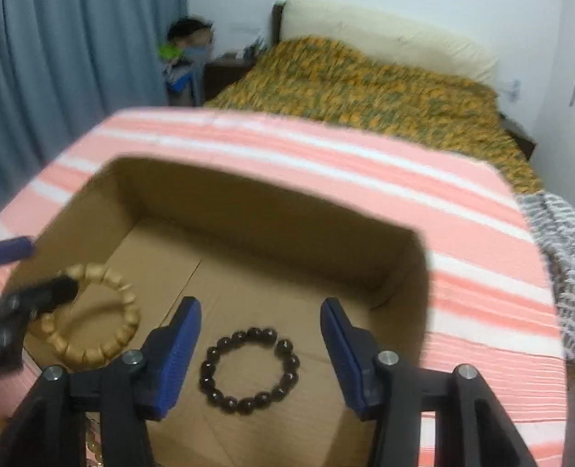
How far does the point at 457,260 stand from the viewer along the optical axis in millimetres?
295

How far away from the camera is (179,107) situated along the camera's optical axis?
1871 mm

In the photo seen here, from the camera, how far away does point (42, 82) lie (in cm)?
80.1

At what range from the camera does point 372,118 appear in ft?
4.019

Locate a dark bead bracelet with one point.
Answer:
(249, 374)

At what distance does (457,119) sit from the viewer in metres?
1.384

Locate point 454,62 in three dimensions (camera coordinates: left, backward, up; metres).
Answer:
(-1.229, -1.473, 1.191)

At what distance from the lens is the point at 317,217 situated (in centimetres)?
22.3

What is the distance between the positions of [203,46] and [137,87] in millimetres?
765

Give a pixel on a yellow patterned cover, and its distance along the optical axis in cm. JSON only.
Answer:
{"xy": [379, 95], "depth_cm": 145.1}

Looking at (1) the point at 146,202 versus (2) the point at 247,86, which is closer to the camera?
(1) the point at 146,202

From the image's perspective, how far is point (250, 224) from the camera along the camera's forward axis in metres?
0.255

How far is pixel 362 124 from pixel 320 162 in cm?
89.9

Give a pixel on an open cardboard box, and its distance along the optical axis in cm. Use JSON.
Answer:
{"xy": [265, 205], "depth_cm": 23.2}

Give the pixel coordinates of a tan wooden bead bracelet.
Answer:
(100, 315)

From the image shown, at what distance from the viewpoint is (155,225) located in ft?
0.970

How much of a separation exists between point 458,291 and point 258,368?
225 mm

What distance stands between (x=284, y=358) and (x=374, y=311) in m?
0.089

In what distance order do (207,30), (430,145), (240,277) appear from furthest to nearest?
(207,30) → (430,145) → (240,277)

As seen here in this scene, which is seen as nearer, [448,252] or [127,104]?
[448,252]

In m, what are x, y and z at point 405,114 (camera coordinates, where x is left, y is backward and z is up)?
(-0.639, -1.311, 0.620)
